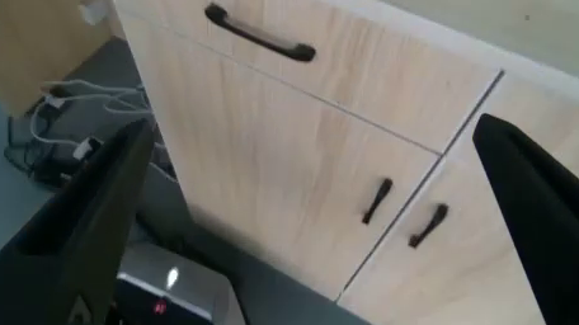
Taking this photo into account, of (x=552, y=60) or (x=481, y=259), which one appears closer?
(x=552, y=60)

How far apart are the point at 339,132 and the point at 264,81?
0.107m

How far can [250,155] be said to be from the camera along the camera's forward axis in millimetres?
659

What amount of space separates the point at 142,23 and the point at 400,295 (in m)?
0.657

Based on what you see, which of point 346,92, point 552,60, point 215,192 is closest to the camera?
point 552,60

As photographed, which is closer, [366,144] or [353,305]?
[366,144]

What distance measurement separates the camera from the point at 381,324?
1.025m

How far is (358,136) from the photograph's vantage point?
0.480 m

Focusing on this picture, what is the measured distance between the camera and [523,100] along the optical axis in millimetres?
333

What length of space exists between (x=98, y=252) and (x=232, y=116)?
0.514 metres

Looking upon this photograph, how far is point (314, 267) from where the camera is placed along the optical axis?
0.938 m

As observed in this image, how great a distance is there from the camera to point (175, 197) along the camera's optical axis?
124.6 cm

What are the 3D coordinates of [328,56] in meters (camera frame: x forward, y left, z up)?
(0.405, -0.038, 0.105)

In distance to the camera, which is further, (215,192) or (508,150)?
(215,192)

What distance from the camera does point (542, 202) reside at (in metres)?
0.090

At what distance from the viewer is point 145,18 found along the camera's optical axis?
510 mm

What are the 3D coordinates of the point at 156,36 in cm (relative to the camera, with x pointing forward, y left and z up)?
(52.7, 17.2, 16.4)

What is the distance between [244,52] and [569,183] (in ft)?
1.344

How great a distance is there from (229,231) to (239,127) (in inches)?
20.39

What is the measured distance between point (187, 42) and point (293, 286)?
802mm

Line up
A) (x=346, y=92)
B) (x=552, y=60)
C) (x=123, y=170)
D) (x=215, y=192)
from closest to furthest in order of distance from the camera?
1. (x=123, y=170)
2. (x=552, y=60)
3. (x=346, y=92)
4. (x=215, y=192)

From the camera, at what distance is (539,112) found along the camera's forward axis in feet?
1.099

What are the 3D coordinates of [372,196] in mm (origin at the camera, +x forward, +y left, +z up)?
(568, -113, -46)
